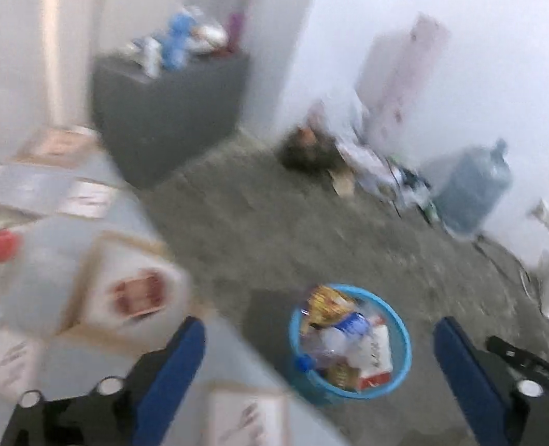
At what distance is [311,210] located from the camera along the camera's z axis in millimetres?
1171

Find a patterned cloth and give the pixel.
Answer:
[30, 279]

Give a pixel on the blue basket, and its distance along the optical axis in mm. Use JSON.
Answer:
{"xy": [402, 346], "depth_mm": 591}

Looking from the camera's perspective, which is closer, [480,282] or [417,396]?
[417,396]

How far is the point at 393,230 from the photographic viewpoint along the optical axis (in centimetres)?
119.6

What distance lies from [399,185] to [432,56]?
61.1 centimetres

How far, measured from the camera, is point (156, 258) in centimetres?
31.9

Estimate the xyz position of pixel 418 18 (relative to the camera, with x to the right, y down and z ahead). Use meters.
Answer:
(0.584, -0.900, 1.078)

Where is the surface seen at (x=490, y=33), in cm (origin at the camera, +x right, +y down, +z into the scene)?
(88.7, -84.5, 96.9)

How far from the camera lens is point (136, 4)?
88.1 centimetres

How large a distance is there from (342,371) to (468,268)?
2.859 ft

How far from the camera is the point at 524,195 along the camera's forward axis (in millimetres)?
1151

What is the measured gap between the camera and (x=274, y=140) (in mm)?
1439

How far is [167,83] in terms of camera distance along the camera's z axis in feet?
2.881

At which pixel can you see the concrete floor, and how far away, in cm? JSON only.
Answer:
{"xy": [264, 227], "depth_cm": 105.7}

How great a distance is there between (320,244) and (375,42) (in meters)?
1.077

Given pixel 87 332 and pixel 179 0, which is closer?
pixel 87 332

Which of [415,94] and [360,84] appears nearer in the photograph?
[415,94]

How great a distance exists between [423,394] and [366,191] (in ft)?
2.867

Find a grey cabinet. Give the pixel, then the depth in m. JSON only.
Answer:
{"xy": [171, 108], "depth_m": 0.960}

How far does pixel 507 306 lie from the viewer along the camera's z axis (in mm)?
1014
